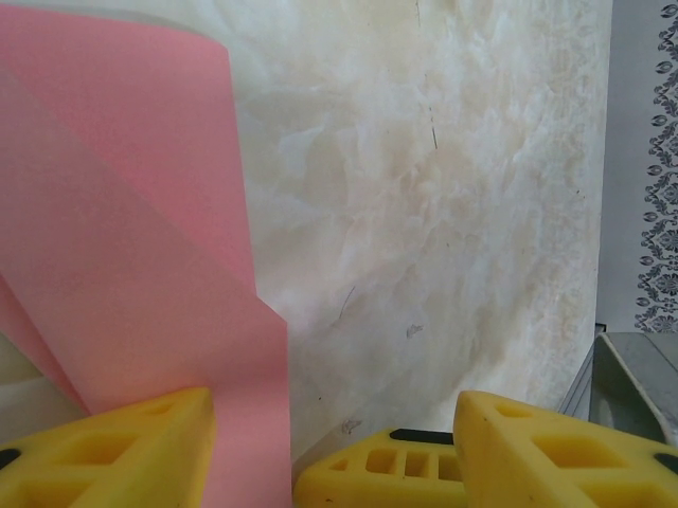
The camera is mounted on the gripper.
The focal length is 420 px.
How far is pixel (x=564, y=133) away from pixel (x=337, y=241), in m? approx. 0.296 m
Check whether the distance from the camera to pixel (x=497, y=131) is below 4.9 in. nope
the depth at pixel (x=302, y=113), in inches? approx. 5.1 in
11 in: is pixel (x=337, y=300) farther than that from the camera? nope
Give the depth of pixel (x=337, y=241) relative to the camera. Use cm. approx. 14.7 cm
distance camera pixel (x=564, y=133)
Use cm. approx. 34.8 cm
